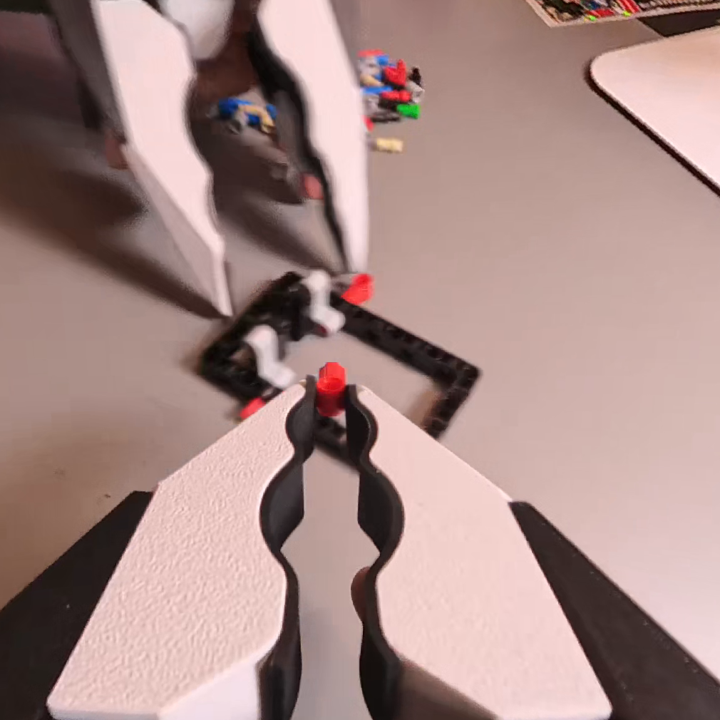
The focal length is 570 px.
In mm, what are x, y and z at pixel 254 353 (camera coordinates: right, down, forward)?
(-39, -1, 209)

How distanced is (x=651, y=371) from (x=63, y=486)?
0.218m

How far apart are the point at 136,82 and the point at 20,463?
0.129 metres

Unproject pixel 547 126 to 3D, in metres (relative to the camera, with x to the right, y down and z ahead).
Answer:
(0.098, -0.120, 0.329)

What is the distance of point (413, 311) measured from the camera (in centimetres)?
23.9

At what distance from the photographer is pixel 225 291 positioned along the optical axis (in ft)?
0.711

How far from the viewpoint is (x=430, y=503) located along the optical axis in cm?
9.2

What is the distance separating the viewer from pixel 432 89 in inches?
13.50

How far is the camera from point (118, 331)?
22.0 centimetres

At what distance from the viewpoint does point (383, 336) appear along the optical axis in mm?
221

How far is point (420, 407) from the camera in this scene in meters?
0.210

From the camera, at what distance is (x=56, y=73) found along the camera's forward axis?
0.324 metres

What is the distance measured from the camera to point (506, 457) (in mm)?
200

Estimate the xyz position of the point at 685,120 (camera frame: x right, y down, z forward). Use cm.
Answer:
(17.3, -12.3, 33.5)
